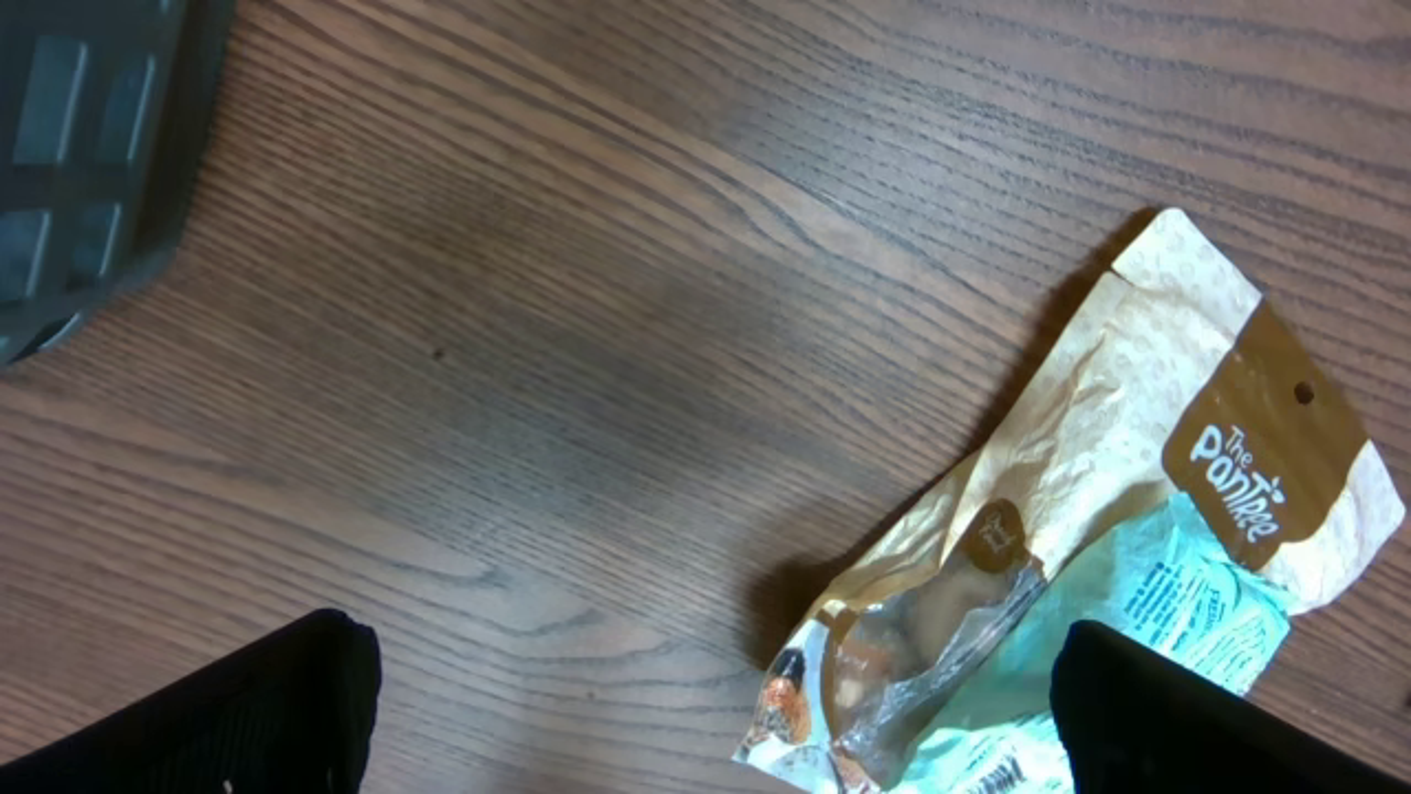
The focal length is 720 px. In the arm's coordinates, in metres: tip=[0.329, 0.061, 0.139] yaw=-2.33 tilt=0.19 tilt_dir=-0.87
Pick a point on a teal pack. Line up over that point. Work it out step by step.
Teal pack: pixel (1154, 583)
Where the gripper would land: (695, 385)
Error right in the image ~ 0.128 m
Error up in the image ~ -0.043 m
Image right, in the arm's axes = (cos(yaw), sin(yaw)) = (cos(-2.33), sin(-2.33)) = (-0.688, -0.725)
Image up, in the arm's axes = (-sin(yaw), cos(yaw)) = (0.725, -0.688)
Move = error right * image right + error up * image up = 0.128 * (-0.688, -0.725) + (-0.043) * (0.725, -0.688) = (-0.119, -0.063) m
Goal = tip + move = (0.329, 0.061) + (-0.119, -0.063) = (0.210, -0.002) m
Distance to move = sqrt((-0.119)**2 + (-0.063)**2) = 0.135 m
Lined up already (within 0.02 m)? 0.135 >= 0.02, so no
